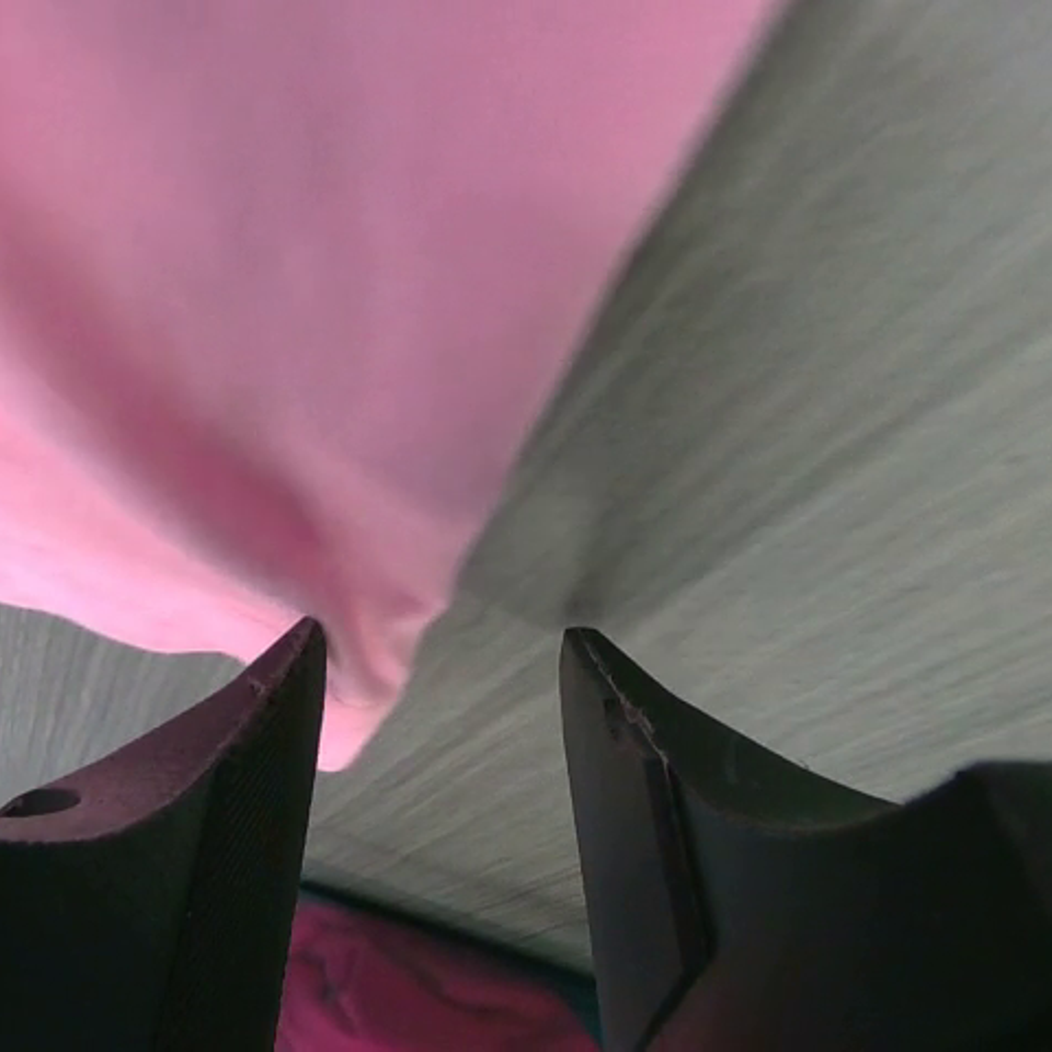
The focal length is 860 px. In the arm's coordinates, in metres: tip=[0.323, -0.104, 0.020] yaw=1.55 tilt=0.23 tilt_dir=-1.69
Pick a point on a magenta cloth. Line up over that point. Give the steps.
Magenta cloth: at (402, 998)
Going straight down, the gripper lands at: (460, 597)
Offset right in the picture ≈ -0.014 m
Offset up in the picture ≈ -0.203 m
Picture right, in the arm's axes = (cos(yaw), sin(yaw)) = (cos(1.55), sin(1.55)) = (0.021, 1.000)
Picture up, in the arm's axes = (-sin(yaw), cos(yaw)) = (-1.000, 0.021)
Move = offset right × picture right + offset up × picture up = -0.014 × (0.021, 1.000) + (-0.203) × (-1.000, 0.021) = (0.203, -0.018) m
Goal = tip + move = (0.323, -0.104) + (0.203, -0.018) = (0.526, -0.122) m
Distance to move = √(0.203² + (-0.018)²) = 0.204 m
Lined up before moving (within 0.02 m)? 0.204 ≥ 0.02, so no
